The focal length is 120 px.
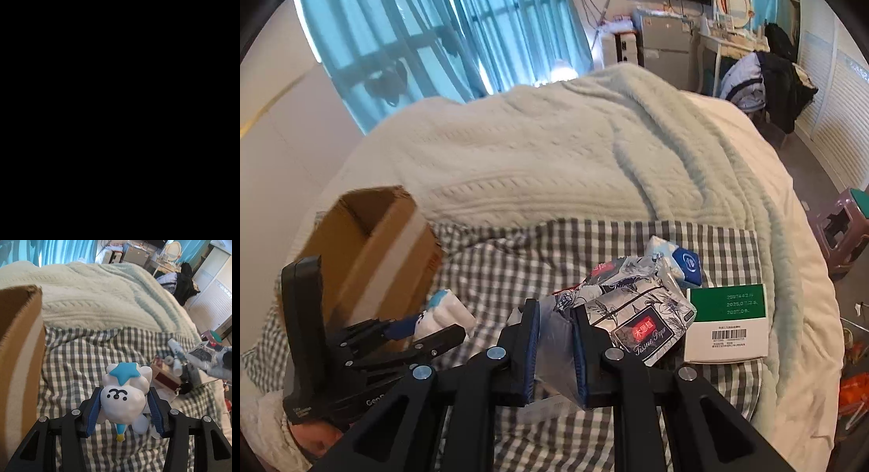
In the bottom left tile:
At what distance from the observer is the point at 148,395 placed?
0.10m

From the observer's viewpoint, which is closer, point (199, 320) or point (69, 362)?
point (69, 362)

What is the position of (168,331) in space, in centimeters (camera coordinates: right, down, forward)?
(17.1, -8.4, 34.9)

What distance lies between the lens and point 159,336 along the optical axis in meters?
0.34

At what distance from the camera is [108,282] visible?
42.7 centimetres

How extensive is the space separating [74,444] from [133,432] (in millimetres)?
175

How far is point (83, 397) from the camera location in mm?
196

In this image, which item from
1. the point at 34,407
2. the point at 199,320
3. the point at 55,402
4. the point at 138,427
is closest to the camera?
the point at 138,427

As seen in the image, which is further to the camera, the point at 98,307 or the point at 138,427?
the point at 98,307

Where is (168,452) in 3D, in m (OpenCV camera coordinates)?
(0.028, 0.053, 0.043)

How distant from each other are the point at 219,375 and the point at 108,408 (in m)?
0.14

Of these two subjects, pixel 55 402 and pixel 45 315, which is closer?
pixel 55 402

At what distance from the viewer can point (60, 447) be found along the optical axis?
13.1 cm

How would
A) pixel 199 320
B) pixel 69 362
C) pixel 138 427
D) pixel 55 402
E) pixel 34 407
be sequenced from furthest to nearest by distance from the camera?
pixel 199 320 > pixel 69 362 > pixel 55 402 > pixel 34 407 > pixel 138 427

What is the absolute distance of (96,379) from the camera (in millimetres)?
240

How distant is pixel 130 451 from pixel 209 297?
2.79 meters

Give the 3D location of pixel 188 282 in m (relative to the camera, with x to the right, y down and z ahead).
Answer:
(1.037, -1.110, 1.223)

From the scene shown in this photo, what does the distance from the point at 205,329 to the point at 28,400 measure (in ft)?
8.86

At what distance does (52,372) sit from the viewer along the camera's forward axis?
21.1 cm

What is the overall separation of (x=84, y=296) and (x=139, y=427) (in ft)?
1.08

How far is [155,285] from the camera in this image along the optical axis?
492mm

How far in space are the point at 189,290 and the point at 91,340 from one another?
1841mm

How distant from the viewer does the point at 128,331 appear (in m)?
0.30
